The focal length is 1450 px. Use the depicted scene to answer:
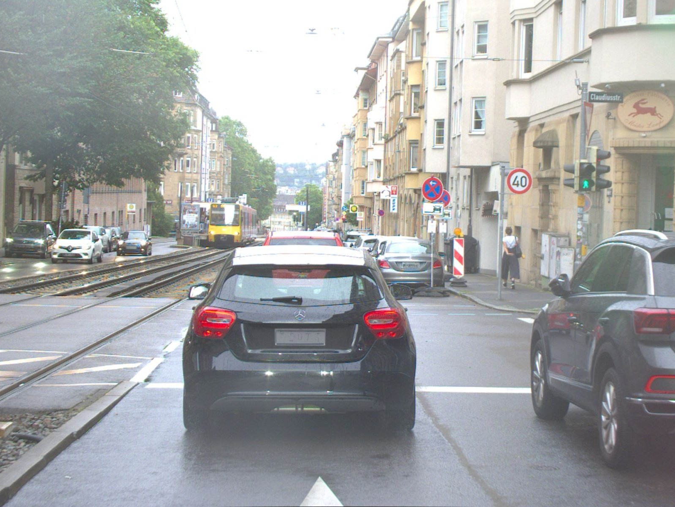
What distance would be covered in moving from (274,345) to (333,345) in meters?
0.47

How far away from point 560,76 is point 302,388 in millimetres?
30671

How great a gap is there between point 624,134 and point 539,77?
12.1m

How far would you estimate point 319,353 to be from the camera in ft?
33.6

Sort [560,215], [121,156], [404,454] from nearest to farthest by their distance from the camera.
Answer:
1. [404,454]
2. [560,215]
3. [121,156]

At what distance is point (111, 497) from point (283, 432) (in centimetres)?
249

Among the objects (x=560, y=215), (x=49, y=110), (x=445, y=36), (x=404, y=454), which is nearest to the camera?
(x=404, y=454)

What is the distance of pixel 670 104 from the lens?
2920 cm

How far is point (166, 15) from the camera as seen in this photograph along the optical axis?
73.2 meters

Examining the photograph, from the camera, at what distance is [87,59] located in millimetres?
50935

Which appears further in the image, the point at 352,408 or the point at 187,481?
the point at 352,408

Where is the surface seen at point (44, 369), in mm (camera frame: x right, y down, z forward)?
(-3013, 1187, 14870)

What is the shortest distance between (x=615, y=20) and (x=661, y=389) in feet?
75.5

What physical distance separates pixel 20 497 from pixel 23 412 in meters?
3.59

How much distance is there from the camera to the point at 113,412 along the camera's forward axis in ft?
39.0

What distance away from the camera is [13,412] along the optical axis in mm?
11810

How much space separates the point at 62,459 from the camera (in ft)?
31.7

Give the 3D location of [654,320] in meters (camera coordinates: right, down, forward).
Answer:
(1.95, 0.41, 8.90)

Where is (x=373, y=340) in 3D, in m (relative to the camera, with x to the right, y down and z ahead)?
(0.26, 0.62, 10.32)

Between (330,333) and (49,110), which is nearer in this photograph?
(330,333)

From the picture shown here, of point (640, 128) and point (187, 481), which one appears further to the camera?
point (640, 128)

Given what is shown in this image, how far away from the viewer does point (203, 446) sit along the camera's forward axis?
33.8 ft

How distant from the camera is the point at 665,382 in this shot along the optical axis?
882 centimetres
